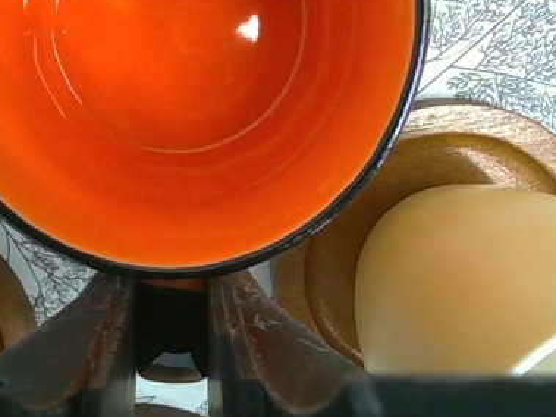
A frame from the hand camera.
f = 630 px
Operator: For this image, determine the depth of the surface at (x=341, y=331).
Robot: 22.2 cm.
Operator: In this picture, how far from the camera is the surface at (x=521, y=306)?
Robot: 12.2 cm.
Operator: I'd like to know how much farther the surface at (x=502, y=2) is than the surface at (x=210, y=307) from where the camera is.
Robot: 9.1 cm.
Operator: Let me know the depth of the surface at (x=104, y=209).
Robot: 12.1 cm.
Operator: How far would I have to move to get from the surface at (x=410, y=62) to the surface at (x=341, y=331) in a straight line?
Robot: 13.2 cm.
